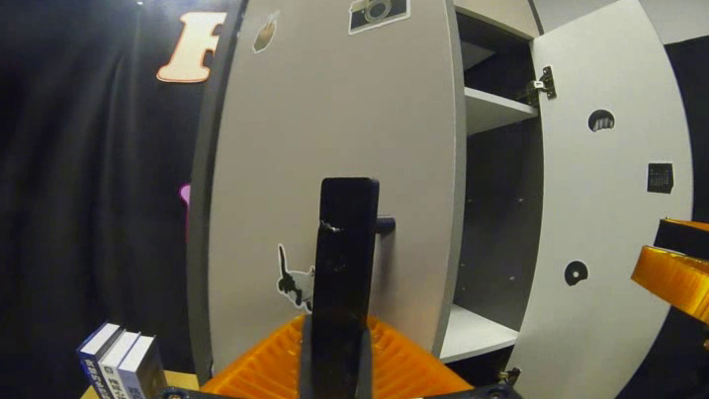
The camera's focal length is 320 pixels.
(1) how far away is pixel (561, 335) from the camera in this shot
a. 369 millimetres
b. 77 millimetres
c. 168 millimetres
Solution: a
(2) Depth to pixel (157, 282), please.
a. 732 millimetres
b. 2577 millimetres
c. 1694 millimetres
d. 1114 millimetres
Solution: a
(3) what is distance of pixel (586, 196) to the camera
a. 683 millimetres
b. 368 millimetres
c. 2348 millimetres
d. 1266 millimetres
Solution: b
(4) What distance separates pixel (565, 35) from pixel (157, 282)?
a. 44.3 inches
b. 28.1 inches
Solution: a
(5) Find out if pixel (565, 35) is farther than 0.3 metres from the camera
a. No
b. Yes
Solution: b
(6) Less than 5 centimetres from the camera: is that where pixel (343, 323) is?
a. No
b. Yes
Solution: a
